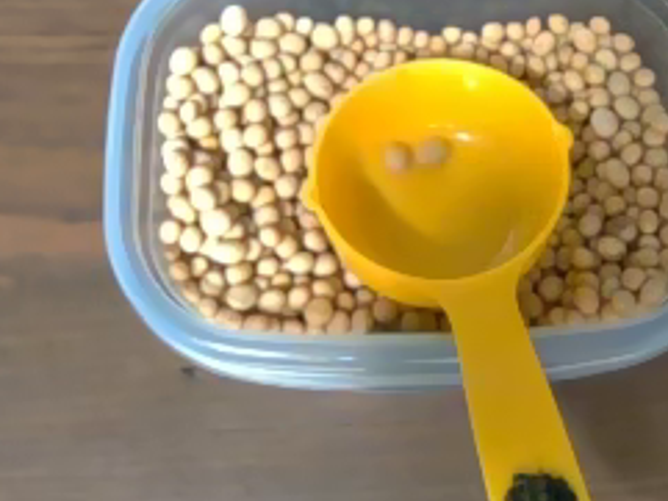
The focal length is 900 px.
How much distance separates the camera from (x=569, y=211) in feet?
0.80

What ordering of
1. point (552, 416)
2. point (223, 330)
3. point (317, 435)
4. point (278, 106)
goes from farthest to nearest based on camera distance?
point (317, 435) → point (278, 106) → point (223, 330) → point (552, 416)

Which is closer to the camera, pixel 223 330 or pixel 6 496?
pixel 223 330

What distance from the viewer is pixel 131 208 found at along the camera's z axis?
0.23m

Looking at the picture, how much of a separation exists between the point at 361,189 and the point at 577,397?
0.10m

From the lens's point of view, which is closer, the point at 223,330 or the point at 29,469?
the point at 223,330

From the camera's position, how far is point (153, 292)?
0.23 meters

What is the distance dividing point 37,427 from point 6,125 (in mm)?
103

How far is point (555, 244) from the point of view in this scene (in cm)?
24.0

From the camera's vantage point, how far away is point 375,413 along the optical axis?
284mm

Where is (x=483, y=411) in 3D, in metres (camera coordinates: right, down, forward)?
(0.034, 0.036, 0.200)

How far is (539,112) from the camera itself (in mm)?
231

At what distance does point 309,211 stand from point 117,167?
5.0 cm

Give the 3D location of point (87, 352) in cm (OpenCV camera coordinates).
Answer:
(-7.7, 3.3, 29.6)

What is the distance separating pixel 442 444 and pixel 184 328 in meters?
0.10

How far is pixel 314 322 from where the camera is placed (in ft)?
0.75

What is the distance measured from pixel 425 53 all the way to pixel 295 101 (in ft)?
0.13

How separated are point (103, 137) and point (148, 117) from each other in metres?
0.08

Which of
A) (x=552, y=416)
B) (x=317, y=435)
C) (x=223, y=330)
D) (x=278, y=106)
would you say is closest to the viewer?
(x=552, y=416)

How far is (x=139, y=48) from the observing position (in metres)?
0.24

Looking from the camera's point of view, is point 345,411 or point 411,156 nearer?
point 411,156

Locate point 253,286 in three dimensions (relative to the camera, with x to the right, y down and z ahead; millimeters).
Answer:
(-20, 9, 235)

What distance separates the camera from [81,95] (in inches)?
12.59
